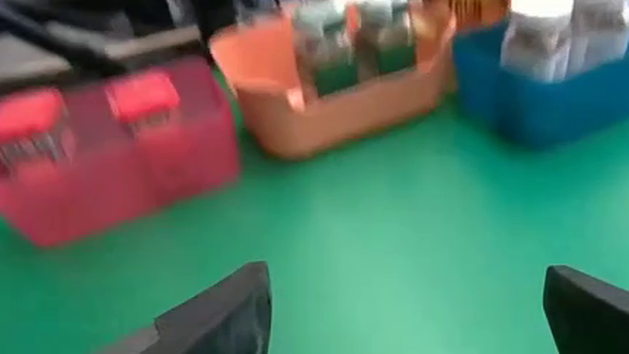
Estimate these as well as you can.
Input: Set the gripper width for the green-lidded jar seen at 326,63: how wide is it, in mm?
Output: ~46 mm.
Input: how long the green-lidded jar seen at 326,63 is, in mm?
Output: ~73 mm.
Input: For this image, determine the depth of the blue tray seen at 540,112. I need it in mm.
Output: ~360 mm.
